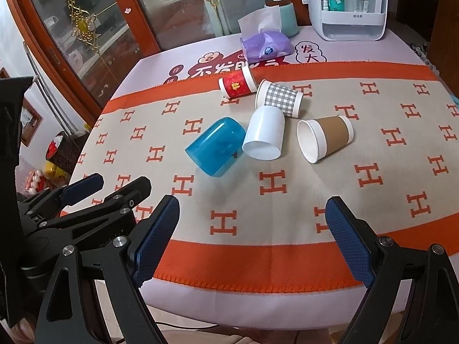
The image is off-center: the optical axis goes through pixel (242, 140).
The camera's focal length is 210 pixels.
Query: Estimate the camera-relative 3D coordinates of the purple tissue pack. Units: metres. Axes: x right, y down, z forward.
Result: (0.042, -0.295, 0.546)
